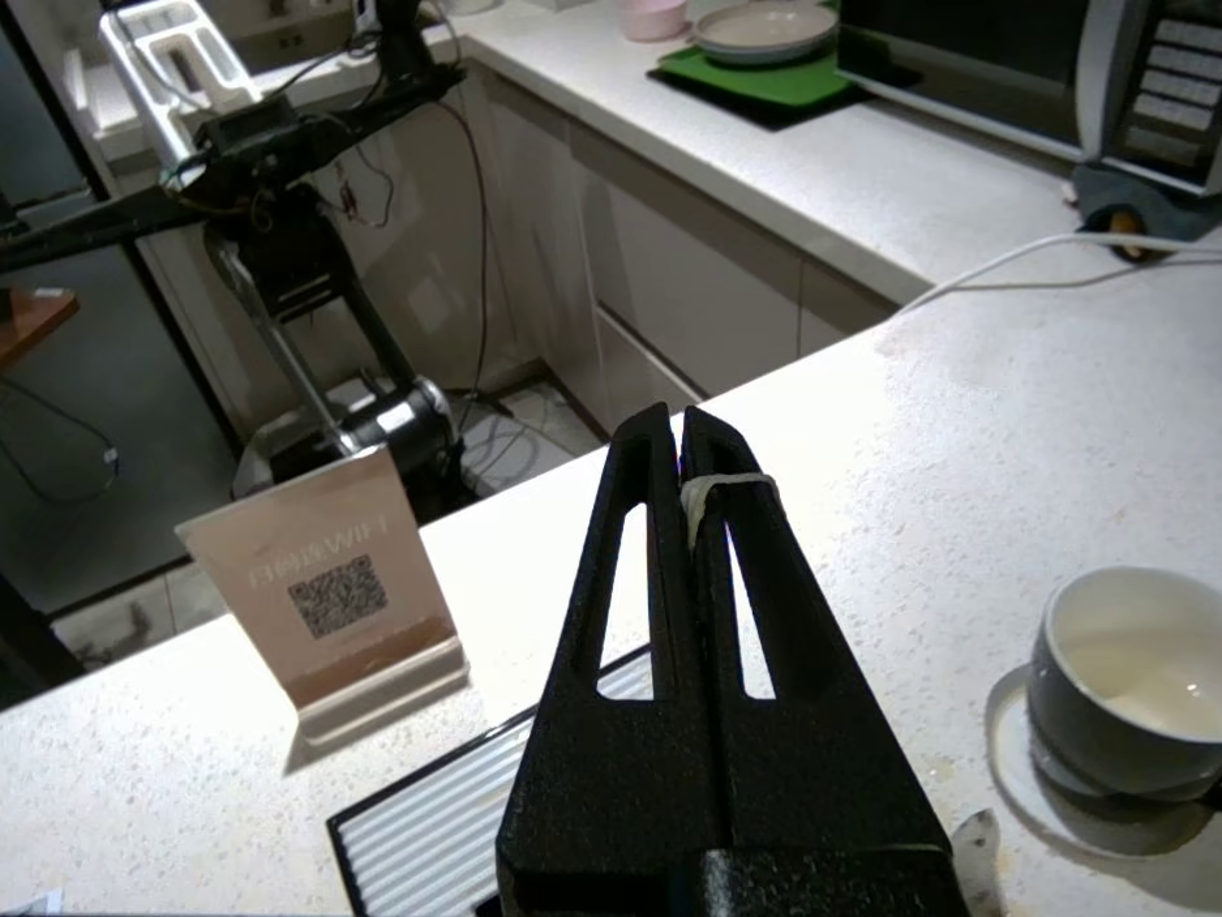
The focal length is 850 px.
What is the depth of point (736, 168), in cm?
95.6
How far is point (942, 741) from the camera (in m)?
0.438
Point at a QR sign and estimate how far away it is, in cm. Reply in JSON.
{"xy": [330, 599], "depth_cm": 45.2}
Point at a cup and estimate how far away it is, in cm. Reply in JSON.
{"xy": [1158, 684], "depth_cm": 37.2}
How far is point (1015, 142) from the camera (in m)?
0.906
